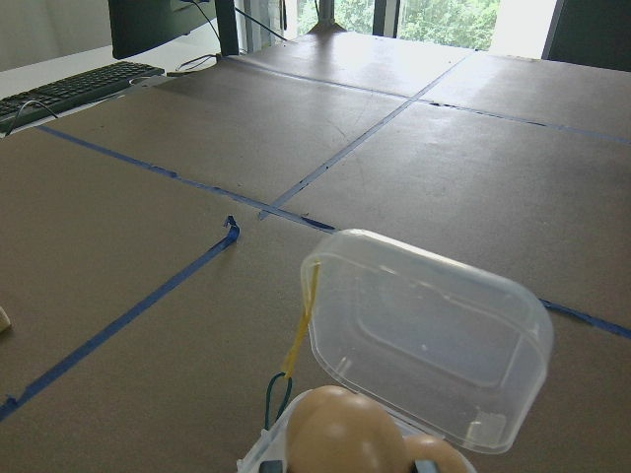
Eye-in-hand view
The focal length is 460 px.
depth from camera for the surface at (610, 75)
899 millimetres.
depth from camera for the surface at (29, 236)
423 millimetres.
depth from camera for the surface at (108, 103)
720 millimetres.
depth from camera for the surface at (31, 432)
263 millimetres.
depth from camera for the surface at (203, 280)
375 millimetres.
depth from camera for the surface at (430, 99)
764 millimetres.
